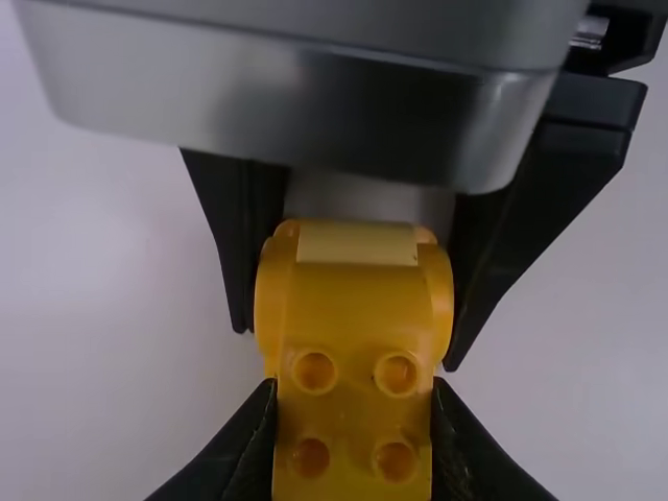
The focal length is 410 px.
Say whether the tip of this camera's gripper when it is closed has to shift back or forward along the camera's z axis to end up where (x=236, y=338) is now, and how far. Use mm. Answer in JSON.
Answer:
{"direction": "forward", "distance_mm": 45}

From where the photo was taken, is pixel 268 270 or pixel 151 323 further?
pixel 151 323

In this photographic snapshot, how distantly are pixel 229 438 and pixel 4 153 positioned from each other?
5.91 inches

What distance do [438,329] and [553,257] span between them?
0.08m

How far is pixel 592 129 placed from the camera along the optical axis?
0.263ft

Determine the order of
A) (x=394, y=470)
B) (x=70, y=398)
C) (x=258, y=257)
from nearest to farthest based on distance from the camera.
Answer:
1. (x=394, y=470)
2. (x=258, y=257)
3. (x=70, y=398)

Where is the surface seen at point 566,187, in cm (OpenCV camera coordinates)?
(4.8, -1.5, 8.7)

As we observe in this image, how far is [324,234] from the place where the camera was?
0.10m

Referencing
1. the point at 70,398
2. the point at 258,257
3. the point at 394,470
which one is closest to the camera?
the point at 394,470

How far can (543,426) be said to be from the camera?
0.14m

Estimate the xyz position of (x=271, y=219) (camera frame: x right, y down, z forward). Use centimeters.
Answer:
(-2.2, -1.1, 12.7)

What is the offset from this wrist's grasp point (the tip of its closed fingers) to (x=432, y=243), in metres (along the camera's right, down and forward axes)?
(0.024, -0.037, 0.015)

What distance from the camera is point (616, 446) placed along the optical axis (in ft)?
0.45

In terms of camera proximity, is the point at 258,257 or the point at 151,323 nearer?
the point at 258,257

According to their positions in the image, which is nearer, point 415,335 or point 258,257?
point 415,335

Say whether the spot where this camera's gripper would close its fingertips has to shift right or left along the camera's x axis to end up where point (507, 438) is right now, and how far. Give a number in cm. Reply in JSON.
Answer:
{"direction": "right", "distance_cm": 5.5}

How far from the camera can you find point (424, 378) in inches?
3.24

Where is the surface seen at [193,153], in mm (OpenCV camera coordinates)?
(-35, -23, 94)

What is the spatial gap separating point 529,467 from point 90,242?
0.561 feet

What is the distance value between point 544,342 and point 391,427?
0.09m

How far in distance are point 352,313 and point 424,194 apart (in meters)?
0.08

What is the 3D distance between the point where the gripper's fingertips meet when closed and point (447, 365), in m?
0.04

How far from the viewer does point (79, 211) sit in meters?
0.15

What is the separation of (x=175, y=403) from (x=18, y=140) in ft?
0.37

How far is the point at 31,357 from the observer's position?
0.452 ft

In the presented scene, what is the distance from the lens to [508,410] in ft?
0.45

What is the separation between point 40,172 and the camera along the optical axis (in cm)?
14.7
